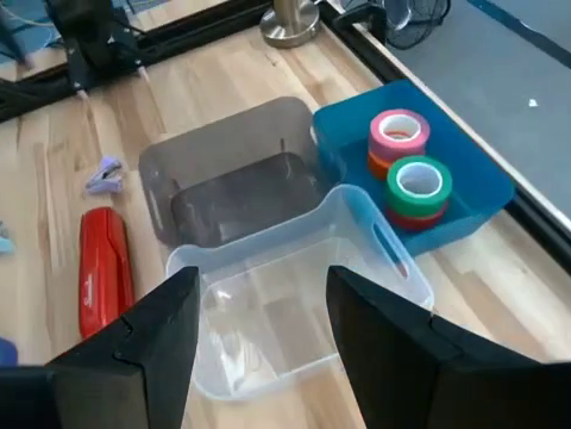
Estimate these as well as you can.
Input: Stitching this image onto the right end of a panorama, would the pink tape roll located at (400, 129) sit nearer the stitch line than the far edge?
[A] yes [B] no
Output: B
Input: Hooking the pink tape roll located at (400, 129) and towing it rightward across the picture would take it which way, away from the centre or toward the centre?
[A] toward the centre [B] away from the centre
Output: B
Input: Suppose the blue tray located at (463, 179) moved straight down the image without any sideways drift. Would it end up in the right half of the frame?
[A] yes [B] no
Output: A
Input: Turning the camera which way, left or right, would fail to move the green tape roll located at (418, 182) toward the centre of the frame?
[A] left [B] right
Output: A
